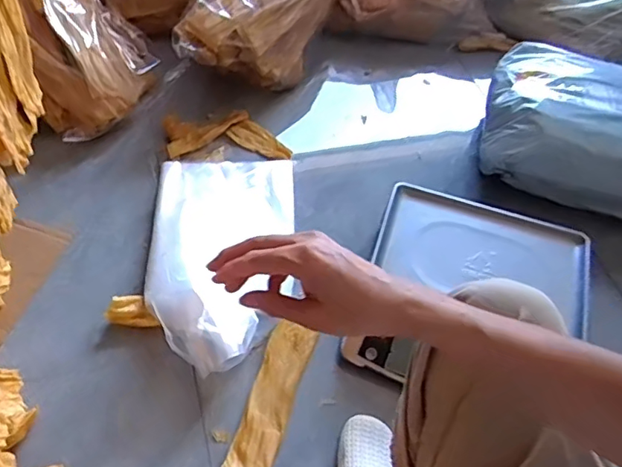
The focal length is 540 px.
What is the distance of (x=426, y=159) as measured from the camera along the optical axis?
1.193 m

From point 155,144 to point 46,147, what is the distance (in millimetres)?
221

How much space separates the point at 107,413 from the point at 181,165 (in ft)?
1.653

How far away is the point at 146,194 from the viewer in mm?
1081

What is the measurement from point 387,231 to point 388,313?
55.9 cm

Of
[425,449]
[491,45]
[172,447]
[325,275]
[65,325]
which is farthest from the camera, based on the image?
[491,45]

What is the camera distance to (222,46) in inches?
44.18

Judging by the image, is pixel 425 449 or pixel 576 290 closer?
pixel 425 449

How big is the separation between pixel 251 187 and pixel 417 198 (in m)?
0.302

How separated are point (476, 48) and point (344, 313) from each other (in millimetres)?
1198

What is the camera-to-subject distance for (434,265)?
0.919m

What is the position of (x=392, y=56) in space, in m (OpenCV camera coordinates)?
(0.193, -0.437, 1.418)

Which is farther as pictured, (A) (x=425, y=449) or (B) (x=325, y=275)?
(A) (x=425, y=449)

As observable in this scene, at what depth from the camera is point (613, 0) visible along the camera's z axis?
1349 millimetres

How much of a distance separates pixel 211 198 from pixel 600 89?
29.55 inches

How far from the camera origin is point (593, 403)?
1.301ft

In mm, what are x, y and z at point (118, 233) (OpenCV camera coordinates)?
(-375, 0, 1010)

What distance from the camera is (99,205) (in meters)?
1.057

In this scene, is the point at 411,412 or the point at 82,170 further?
the point at 82,170

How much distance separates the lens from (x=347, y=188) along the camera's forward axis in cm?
115.4

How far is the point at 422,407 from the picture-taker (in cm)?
54.0

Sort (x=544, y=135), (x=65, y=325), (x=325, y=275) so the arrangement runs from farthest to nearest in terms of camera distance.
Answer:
1. (x=544, y=135)
2. (x=65, y=325)
3. (x=325, y=275)

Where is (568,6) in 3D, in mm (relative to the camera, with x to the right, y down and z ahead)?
(582, -521, 1380)
